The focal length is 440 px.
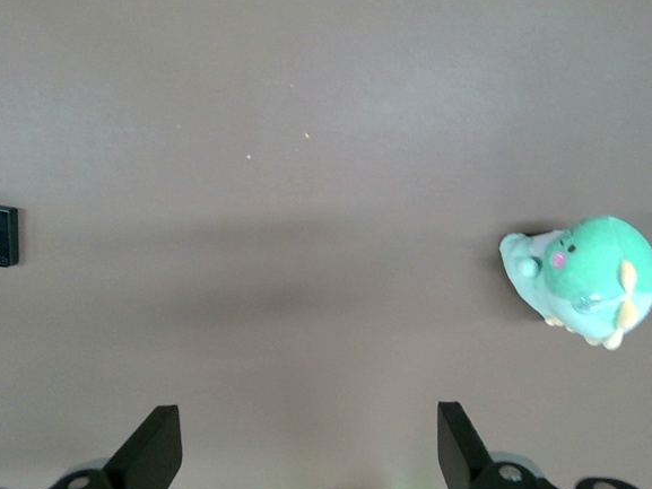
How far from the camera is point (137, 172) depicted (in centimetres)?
59.6

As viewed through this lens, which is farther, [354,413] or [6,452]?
[6,452]

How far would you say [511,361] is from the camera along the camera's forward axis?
610 millimetres

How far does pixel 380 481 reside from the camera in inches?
26.35

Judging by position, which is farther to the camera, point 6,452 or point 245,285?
point 6,452

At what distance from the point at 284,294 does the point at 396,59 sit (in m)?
0.341

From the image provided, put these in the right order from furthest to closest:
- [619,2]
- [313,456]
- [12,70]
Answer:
[313,456] → [12,70] → [619,2]

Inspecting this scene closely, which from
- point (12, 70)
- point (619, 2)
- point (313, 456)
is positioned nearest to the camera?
point (619, 2)

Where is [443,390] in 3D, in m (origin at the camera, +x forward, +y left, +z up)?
(0.628, -0.172, -0.213)

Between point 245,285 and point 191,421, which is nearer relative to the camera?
point 245,285

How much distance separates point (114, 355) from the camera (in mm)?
658

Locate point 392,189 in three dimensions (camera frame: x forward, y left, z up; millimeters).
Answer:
(573, -88, 72)

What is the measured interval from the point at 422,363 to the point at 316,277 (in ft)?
0.644

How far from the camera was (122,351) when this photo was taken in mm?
656

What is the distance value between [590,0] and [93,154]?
652 mm

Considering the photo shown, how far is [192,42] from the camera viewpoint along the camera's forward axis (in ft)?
1.818

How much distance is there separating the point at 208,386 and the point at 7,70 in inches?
19.94

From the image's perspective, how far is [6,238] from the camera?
2.031ft

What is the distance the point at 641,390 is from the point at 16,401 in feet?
3.090

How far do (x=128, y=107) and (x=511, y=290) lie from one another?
0.566m

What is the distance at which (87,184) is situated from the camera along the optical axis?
1.984 feet

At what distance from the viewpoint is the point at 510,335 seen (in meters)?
0.602

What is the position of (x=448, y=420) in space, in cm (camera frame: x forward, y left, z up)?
(13.7, -3.9, -5.6)
